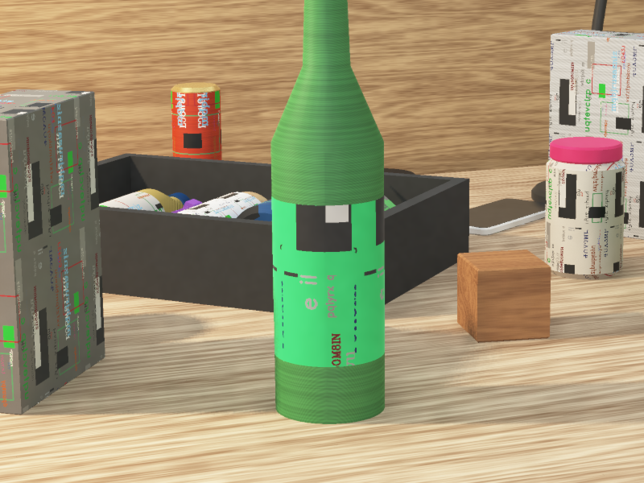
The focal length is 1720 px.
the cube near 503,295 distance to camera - 1.34 m.
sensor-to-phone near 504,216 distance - 1.78 m.
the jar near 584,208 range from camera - 1.52 m.
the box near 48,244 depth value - 1.21 m.
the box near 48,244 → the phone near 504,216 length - 0.68 m.
